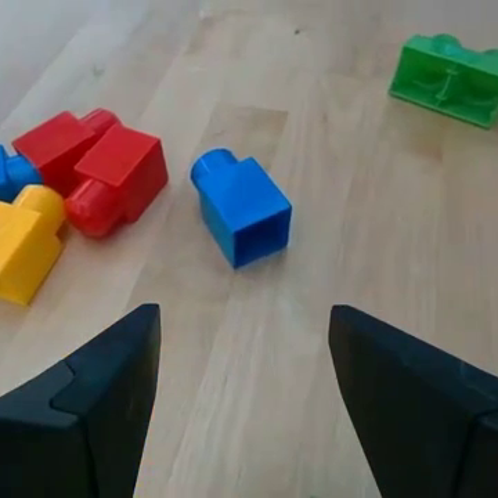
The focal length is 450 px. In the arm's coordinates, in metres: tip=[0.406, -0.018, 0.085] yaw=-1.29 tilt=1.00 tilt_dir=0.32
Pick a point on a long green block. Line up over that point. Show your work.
Long green block: pixel (453, 78)
Going straight down, the gripper lands at: (240, 434)
Offset right in the picture ≈ 0.132 m
Offset up in the picture ≈ 0.187 m
Picture right, in the arm's axes = (cos(yaw), sin(yaw)) = (cos(-1.29), sin(-1.29)) = (0.277, -0.961)
Picture up, in the arm's axes = (-sin(yaw), cos(yaw)) = (0.961, 0.277)
Move = offset right × picture right + offset up × picture up = 0.132 × (0.277, -0.961) + 0.187 × (0.961, 0.277) = (0.216, -0.075) m
Target = tip + move = (0.406, -0.018) + (0.216, -0.075) = (0.622, -0.093) m
Distance to move = √(0.216² + (-0.075)²) = 0.229 m
Lined up to begin with (within 0.02 m)? 0.229 ≥ 0.02, so no
